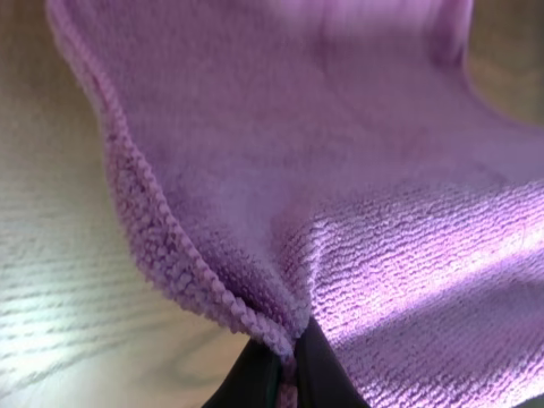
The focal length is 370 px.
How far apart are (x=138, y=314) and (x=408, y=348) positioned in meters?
0.160

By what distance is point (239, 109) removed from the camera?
18.8 centimetres

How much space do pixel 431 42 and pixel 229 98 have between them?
19.3 centimetres

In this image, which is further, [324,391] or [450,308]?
[450,308]

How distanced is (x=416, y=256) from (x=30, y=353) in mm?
199

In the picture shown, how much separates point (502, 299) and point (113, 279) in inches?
7.72

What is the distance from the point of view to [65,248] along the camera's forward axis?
0.187 meters

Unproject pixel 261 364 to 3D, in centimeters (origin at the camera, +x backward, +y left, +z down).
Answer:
(-6.8, 0.2, 3.0)

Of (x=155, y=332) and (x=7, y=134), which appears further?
(x=155, y=332)

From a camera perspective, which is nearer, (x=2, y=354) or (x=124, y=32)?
(x=124, y=32)

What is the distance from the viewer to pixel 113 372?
22.8cm

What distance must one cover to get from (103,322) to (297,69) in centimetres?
18.4

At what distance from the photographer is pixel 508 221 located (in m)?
0.153

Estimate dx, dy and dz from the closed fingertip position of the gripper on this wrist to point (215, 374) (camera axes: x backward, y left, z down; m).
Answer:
(-0.185, 0.045, 0.096)

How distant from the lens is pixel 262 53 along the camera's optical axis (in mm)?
203

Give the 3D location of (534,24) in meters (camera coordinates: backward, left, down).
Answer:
(-0.374, -0.276, -0.189)

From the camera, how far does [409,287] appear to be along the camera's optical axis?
0.133 metres

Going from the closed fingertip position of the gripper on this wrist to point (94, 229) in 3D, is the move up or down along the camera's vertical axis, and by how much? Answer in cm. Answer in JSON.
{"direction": "up", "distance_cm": 2.1}

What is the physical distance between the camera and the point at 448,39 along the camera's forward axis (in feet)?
0.966

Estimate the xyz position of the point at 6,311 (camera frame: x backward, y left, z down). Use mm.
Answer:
(-181, 129, 52)

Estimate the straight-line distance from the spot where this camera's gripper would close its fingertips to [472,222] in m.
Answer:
0.097

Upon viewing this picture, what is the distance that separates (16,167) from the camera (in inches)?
6.43

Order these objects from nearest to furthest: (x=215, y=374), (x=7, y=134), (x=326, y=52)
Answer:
1. (x=7, y=134)
2. (x=326, y=52)
3. (x=215, y=374)

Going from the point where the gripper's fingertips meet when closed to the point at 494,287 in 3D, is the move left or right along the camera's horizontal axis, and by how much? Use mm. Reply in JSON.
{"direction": "right", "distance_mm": 96}

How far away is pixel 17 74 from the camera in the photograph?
5.99 inches

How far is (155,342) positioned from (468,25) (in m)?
0.347

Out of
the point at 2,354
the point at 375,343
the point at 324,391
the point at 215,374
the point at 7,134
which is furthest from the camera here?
the point at 215,374
